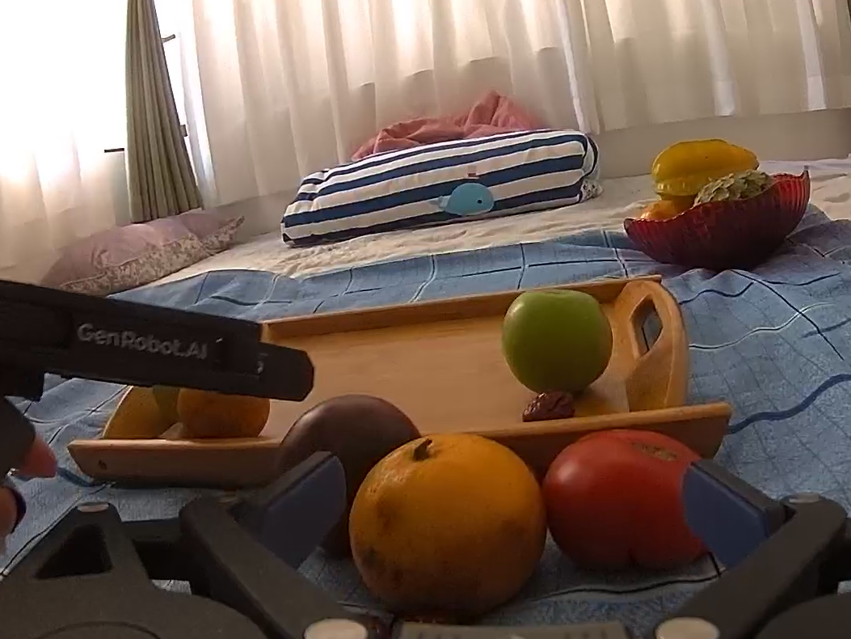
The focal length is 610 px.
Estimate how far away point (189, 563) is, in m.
0.08
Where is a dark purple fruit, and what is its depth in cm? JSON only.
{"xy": [361, 430], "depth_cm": 22.2}
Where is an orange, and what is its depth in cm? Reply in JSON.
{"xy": [447, 518], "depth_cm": 17.2}
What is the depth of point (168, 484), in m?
0.29
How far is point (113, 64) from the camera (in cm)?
155.3
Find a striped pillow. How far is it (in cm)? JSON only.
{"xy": [442, 182], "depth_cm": 124.6}
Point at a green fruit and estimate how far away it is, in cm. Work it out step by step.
Pixel: (554, 332)
Opposite edges: (503, 341), (612, 341)
Apparent size = 612 − 503 = 109 px
Actual size ≈ 5.8 cm
Depth = focal length × actual size / apparent size = 610 × 5.8 / 109 = 32.5 cm
